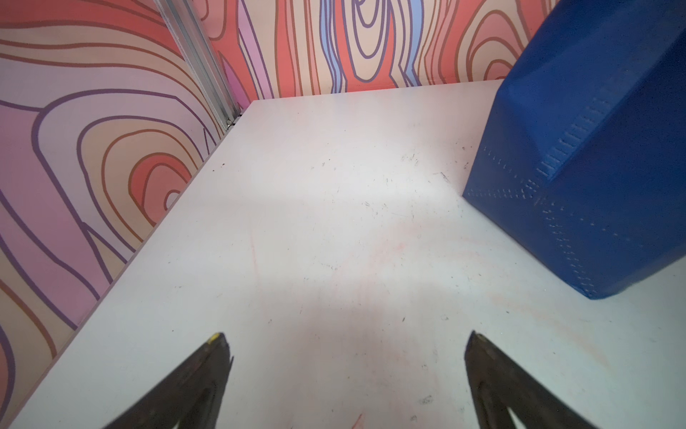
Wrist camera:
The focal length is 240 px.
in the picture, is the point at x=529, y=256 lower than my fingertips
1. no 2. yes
1. no

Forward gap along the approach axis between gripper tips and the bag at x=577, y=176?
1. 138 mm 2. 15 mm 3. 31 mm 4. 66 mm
4. 66 mm

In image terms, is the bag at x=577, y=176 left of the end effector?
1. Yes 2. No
2. No

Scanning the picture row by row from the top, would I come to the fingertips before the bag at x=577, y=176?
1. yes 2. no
2. no

